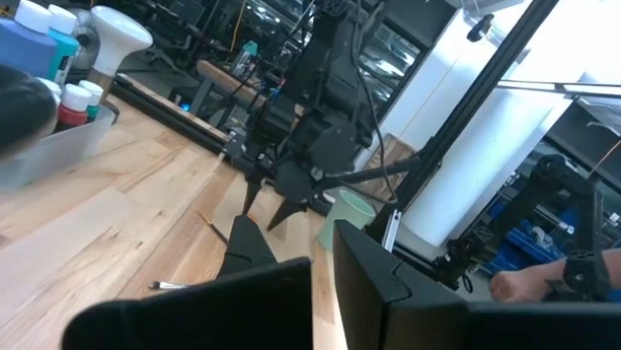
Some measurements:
1. Tell me the distance from the viewpoint to point (499, 132). (Unit: centimetres) A rough figure will do. Say it as you would aloud.
three hundred seventy-eight centimetres
2. Tell me the distance from the viewpoint to point (134, 274). (Unit: centimetres) A rough figure will do. Say it as you would aloud.
thirty-three centimetres
3. Tell me the distance from the viewpoint to point (568, 27). (Unit: centimetres) A rough figure will do. Say it as you would aloud.
two hundred ninety-seven centimetres
4. Tell me the distance from the viewpoint to point (529, 128). (Unit: centimetres) A rough figure will do. Say it as you would aloud.
three hundred sixty-nine centimetres
5. Tell me the distance from the viewpoint to point (427, 85). (Unit: centimetres) A rough figure will do. Say it as you would aloud.
three hundred ninety-four centimetres
6. Tell me the distance from the viewpoint to point (500, 28). (Unit: centimetres) A rough figure will do. Say it as you would aloud.
three hundred fifty-eight centimetres
7. Camera distance of point (198, 215)? (Unit: centimetres) A rough figure will do. Say it as you would aloud.
forty-nine centimetres
